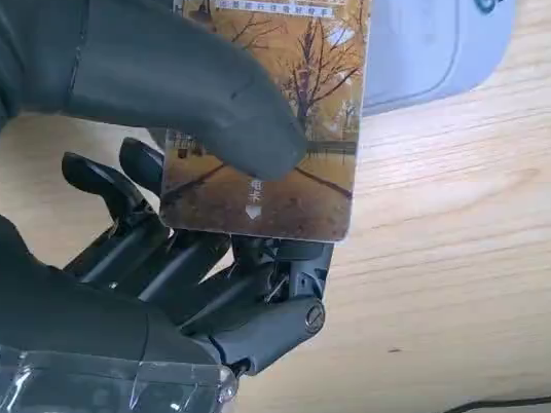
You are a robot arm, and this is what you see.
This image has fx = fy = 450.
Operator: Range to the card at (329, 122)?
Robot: ~11.7 centimetres
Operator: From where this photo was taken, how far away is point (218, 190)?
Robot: ~12.0 centimetres
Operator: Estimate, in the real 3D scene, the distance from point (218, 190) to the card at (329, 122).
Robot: ~3.4 centimetres
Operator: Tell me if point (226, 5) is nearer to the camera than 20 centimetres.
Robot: yes
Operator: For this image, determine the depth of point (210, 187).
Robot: ~12.0 centimetres
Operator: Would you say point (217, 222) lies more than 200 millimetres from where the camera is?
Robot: no
